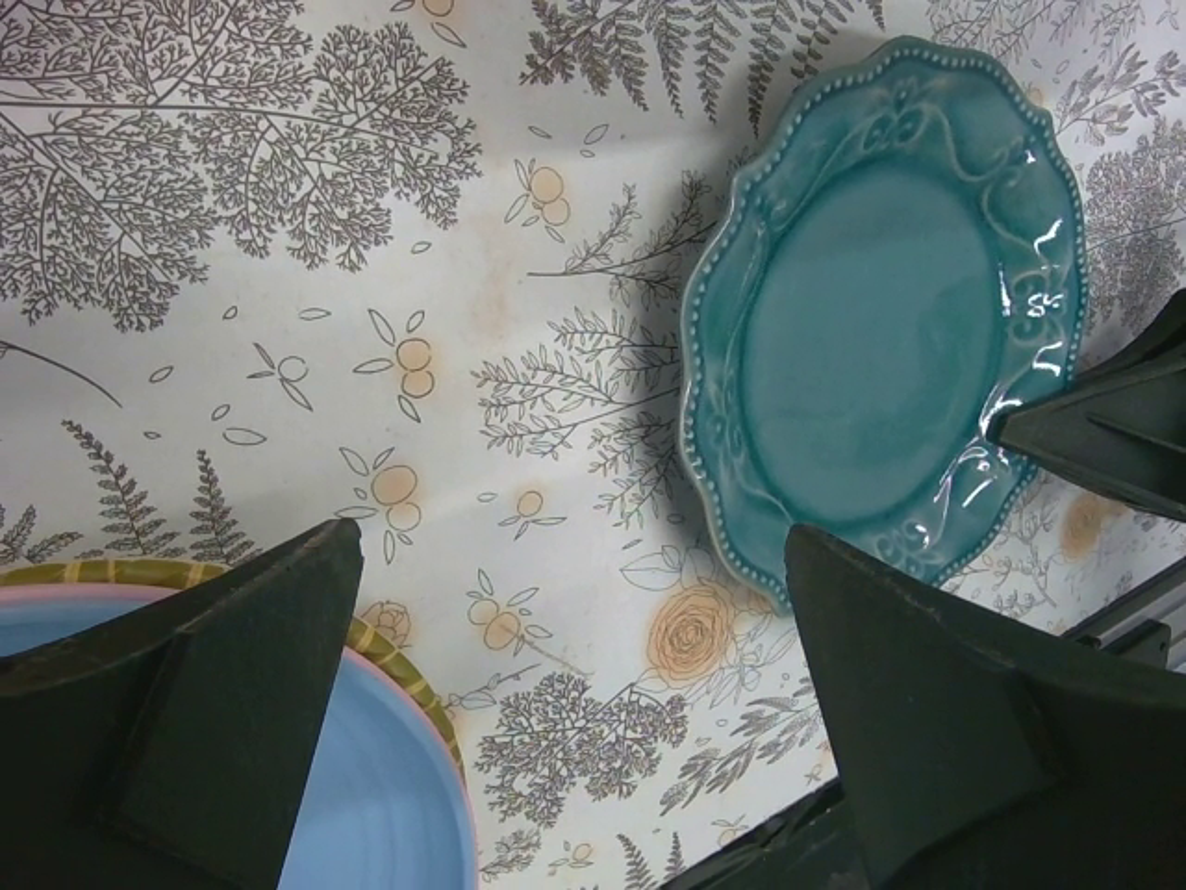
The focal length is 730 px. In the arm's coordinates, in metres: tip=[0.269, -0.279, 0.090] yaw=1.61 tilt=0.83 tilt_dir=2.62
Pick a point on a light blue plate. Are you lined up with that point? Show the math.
Light blue plate: pixel (384, 824)
Spot straight below the gripper: (449, 471)
Error right in the picture ≈ -0.030 m
Error up in the picture ≈ -0.088 m
Picture right, in the arm's axes = (cos(yaw), sin(yaw)) = (cos(1.61), sin(1.61)) = (-0.039, 0.999)
Picture up, in the arm's axes = (-sin(yaw), cos(yaw)) = (-0.999, -0.039)
Move = error right × picture right + error up × picture up = -0.030 × (-0.039, 0.999) + (-0.088) × (-0.999, -0.039) = (0.089, -0.027) m
Target = tip + move = (0.269, -0.279) + (0.089, -0.027) = (0.358, -0.306) m
Distance to move = √(0.089² + (-0.027)²) = 0.093 m
Lined up (within 0.02 m)? 0.093 ≥ 0.02, so no
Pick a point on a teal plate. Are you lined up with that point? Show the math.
Teal plate: pixel (886, 288)
Spot straight below the gripper: (449, 471)
Error right in the picture ≈ 0.164 m
Error up in the picture ≈ 0.055 m
Picture right, in the arm's axes = (cos(yaw), sin(yaw)) = (cos(1.61), sin(1.61)) = (-0.039, 0.999)
Picture up, in the arm's axes = (-sin(yaw), cos(yaw)) = (-0.999, -0.039)
Move = error right × picture right + error up × picture up = 0.164 × (-0.039, 0.999) + 0.055 × (-0.999, -0.039) = (-0.061, 0.162) m
Target = tip + move = (0.269, -0.279) + (-0.061, 0.162) = (0.208, -0.117) m
Distance to move = √((-0.061)² + 0.162²) = 0.173 m
Lined up (within 0.02 m)? 0.173 ≥ 0.02, so no
